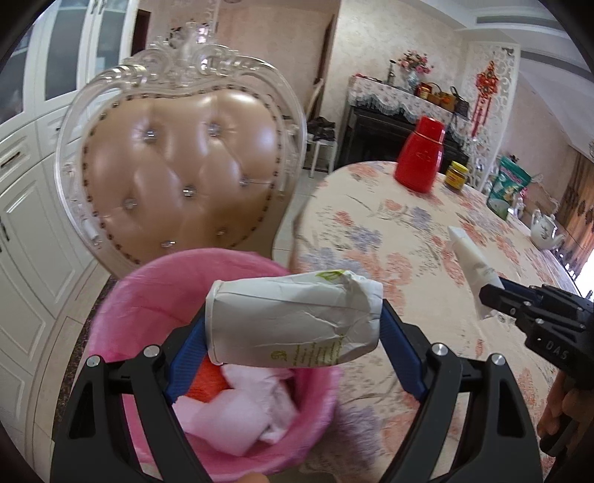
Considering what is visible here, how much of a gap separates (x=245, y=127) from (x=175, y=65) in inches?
8.14

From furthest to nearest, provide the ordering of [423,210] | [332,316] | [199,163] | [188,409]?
[423,210] > [199,163] > [188,409] > [332,316]

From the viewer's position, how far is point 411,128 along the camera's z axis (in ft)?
6.619

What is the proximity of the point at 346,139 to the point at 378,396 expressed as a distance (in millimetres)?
2458

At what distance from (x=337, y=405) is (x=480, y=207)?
921mm

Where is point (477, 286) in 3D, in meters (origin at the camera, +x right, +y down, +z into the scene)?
(0.162, 0.037, 0.155)

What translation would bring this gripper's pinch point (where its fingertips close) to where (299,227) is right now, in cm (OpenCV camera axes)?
(0.6, -6.3, 26.2)

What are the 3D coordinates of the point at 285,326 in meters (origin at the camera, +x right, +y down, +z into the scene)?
(-0.005, 0.036, 0.097)

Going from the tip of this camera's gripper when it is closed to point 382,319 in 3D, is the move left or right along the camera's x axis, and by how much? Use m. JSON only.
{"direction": "right", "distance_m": 0.042}

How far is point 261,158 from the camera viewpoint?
0.459 metres

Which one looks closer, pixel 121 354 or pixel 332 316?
pixel 332 316

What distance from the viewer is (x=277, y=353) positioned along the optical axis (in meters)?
0.099

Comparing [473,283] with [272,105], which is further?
[272,105]

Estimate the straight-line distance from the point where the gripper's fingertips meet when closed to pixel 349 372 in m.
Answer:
0.134

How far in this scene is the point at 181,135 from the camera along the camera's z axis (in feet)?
1.112

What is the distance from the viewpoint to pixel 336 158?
2496 millimetres

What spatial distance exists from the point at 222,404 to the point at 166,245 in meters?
0.349

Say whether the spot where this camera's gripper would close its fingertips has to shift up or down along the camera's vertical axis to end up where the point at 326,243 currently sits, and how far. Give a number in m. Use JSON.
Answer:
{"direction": "up", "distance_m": 0.037}

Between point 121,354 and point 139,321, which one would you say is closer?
point 121,354

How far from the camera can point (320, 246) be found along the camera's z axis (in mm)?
354

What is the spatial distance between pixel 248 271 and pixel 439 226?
0.470 m

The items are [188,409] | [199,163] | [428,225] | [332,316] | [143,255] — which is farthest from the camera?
[428,225]

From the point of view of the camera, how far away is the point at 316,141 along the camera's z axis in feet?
7.302

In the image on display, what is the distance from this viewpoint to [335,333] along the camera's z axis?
0.099 metres

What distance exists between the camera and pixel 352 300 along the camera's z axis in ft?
0.330

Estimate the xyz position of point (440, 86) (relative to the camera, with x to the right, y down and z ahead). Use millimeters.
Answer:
(1781, -1947, 1885)

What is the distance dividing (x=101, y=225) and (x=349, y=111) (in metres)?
2.426
